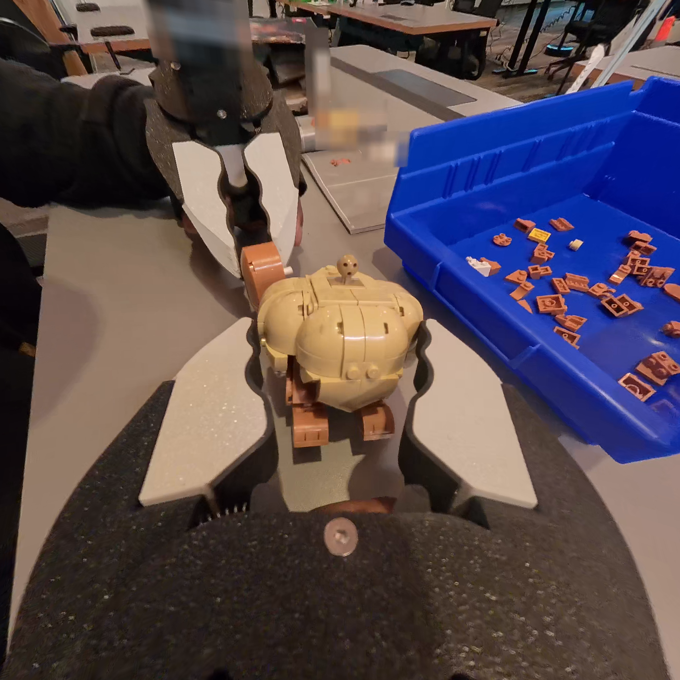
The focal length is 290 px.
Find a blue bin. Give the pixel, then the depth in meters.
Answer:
[460, 294], 0.186 meters

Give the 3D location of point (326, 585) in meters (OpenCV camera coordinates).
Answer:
(-0.002, 0.038, 0.044)

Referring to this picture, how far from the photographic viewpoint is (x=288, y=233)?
18.8 cm

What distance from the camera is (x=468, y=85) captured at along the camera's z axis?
0.60m

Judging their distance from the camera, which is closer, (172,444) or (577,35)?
(172,444)

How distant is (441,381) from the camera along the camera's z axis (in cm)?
9.0

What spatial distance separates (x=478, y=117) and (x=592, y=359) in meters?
0.19

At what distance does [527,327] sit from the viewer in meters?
0.16

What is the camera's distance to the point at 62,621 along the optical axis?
4.3 cm

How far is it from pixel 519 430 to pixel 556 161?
1.053 feet

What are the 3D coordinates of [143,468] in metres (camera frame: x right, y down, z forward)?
(-0.044, 0.028, 0.064)

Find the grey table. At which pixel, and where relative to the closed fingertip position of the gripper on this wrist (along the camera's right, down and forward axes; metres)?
[110,331], offset (-0.176, 0.003, 0.075)

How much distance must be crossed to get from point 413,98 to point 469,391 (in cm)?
66.7

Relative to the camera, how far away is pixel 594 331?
21.6 cm

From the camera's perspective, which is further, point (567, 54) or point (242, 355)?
point (567, 54)

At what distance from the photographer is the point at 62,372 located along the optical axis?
0.20 m

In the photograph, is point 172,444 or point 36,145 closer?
point 172,444

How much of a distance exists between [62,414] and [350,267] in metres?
0.20

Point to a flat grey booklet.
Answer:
(349, 191)

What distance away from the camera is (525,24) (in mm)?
3340
